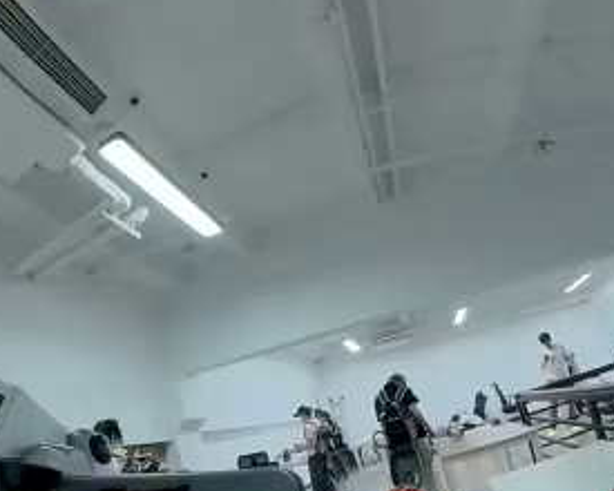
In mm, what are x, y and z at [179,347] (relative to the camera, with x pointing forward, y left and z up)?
(4145, 1614, -1175)

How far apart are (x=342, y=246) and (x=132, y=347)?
2593 mm

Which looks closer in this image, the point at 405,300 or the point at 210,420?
the point at 405,300

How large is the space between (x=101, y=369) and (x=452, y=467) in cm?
345.2

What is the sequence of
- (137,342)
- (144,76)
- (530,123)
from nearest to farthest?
1. (144,76)
2. (530,123)
3. (137,342)

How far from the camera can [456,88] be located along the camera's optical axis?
2.79 meters

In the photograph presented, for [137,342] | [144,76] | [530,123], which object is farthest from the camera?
[137,342]

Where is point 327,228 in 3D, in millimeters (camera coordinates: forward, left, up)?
(4033, -226, 196)

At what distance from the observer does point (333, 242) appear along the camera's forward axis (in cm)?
395.4

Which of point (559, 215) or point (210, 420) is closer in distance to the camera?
point (559, 215)

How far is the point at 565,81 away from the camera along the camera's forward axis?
8.665 ft

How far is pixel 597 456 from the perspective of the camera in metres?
0.83

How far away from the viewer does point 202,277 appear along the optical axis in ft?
14.25

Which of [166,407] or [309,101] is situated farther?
[166,407]

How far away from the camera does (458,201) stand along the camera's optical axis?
12.052ft

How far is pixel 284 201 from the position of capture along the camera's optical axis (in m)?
3.81

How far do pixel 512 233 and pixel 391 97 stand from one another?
1982 mm

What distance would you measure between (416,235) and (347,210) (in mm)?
857

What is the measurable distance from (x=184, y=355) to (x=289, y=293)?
153.9 cm

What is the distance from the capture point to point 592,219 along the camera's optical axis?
314.1cm

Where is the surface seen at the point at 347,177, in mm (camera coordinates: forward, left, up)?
(3528, -388, 695)

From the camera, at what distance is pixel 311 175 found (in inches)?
139.11

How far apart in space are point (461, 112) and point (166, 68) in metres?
2.45
